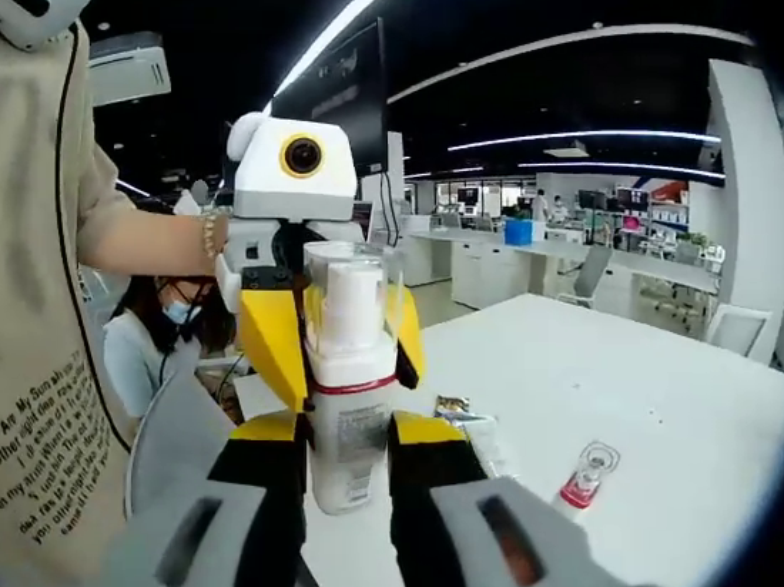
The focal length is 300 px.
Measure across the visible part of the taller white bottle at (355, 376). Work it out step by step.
Real span ≈ 2.5 cm
Edge pixels: (314, 377), (394, 376)
Span in the image = √((394 − 314)² + (377 − 376)²) = 80 px
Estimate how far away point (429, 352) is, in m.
0.724
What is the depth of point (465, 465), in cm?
6.7
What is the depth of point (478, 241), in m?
2.904
